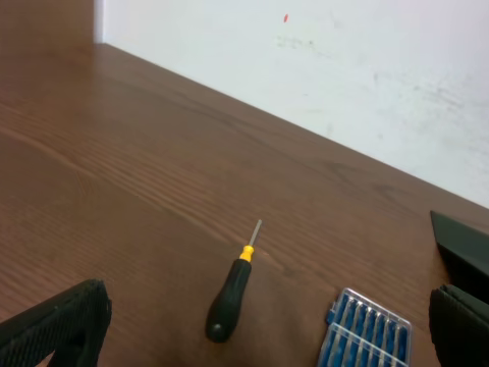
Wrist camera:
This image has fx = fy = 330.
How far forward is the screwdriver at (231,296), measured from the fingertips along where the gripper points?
12.9 centimeters.
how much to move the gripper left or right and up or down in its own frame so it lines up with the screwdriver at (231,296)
Left 3.2 centimeters / down 12.7 centimeters.
